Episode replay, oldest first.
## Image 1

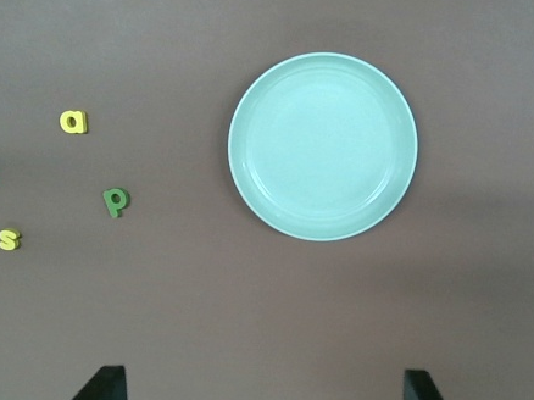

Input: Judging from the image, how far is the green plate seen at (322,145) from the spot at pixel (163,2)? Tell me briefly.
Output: Close to 22.1 centimeters.
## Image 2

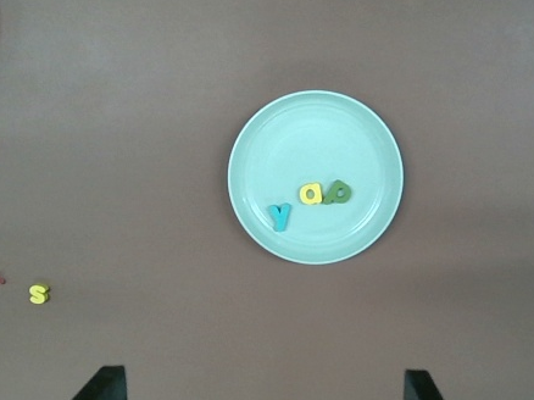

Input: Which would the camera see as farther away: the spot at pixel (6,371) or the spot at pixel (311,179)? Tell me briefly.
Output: Farther: the spot at pixel (6,371)
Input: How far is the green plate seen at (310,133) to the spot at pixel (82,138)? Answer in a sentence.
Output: It comes to 27.1 centimeters.
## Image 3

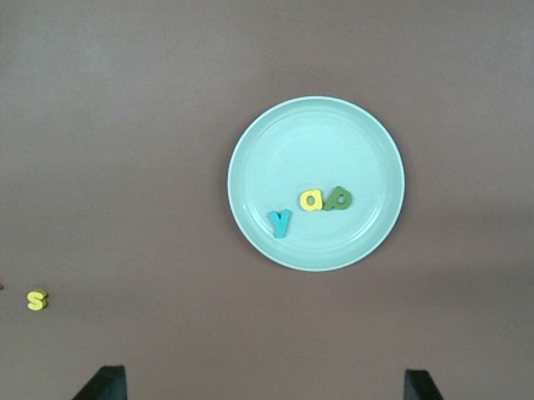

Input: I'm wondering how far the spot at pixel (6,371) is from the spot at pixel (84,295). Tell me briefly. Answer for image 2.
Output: Roughly 15.9 centimeters in a straight line.
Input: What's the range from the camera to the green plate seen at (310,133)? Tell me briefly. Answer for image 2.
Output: Close to 54.5 centimeters.
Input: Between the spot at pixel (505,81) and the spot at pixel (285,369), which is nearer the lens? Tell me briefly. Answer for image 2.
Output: Closer: the spot at pixel (505,81)
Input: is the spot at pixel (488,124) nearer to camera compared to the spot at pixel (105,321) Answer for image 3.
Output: Yes.
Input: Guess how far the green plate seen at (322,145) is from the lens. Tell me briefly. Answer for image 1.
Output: 51.3 centimeters.
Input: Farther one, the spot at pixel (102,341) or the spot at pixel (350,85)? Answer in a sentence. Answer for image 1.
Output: The more distant is the spot at pixel (102,341).
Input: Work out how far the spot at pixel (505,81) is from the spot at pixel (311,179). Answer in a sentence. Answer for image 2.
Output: I'd say 24.8 centimeters.
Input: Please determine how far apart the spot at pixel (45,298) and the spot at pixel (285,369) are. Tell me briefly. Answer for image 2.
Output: Best guess: 31.9 centimeters.
